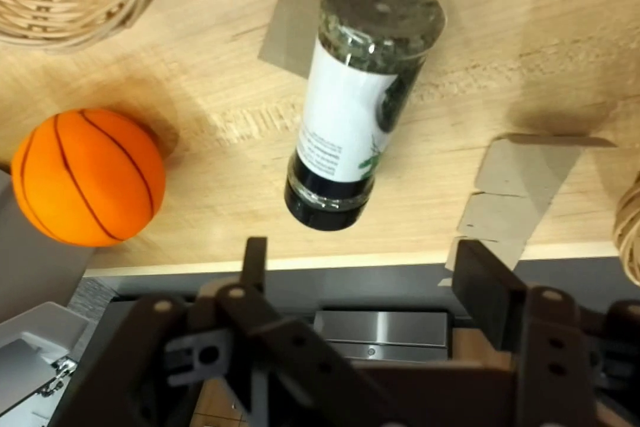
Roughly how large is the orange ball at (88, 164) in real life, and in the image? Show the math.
Real span ≈ 8.2 cm
Opposite edges: (88, 109), (88, 247)
Span in the image = 247 - 109 = 138 px
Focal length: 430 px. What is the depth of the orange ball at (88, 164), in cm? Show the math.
Depth = focal length · real span / span in the image = 430 · 8.2 / 138 = 25.6 cm
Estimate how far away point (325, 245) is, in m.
0.355
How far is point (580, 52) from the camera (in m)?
0.189
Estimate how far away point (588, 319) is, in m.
0.117
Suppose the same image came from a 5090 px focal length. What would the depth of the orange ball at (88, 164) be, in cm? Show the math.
Depth = focal length · real span / span in the image = 5090 · 8.2 / 138 = 302.4 cm
